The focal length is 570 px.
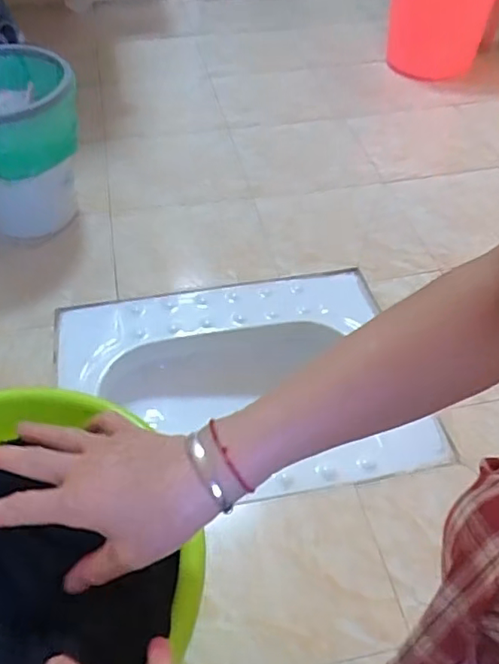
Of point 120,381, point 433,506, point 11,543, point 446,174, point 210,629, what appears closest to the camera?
point 11,543

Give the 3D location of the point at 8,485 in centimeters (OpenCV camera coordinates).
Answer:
(-15.8, 10.1, 37.4)

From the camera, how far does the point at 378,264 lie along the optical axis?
1104 mm

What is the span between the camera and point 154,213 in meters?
1.17

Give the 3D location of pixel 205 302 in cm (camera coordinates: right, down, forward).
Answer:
(-7.8, -5.2, 102.9)

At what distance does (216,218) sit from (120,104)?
1.462 ft

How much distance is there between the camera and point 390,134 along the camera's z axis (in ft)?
4.56

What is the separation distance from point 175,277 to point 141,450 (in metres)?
0.73

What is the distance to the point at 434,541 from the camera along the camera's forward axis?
27.68 inches

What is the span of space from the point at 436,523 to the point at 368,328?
1.523ft

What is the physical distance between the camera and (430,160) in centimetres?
133.3

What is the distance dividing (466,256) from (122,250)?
666mm

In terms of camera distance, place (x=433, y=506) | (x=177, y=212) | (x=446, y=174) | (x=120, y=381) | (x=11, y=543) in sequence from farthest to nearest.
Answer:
1. (x=446, y=174)
2. (x=177, y=212)
3. (x=120, y=381)
4. (x=433, y=506)
5. (x=11, y=543)

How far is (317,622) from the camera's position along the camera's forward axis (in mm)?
656

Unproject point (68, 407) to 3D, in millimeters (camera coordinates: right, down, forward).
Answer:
(-158, 67, 501)

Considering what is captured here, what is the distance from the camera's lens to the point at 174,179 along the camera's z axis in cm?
131.5

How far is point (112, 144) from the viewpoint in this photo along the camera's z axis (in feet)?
4.29

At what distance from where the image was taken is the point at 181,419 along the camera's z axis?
97.0 cm

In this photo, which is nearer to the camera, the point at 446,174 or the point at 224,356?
the point at 224,356

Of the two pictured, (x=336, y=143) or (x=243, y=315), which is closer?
(x=243, y=315)

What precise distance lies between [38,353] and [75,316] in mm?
87

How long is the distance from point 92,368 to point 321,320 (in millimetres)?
402

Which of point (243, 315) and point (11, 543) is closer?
point (11, 543)
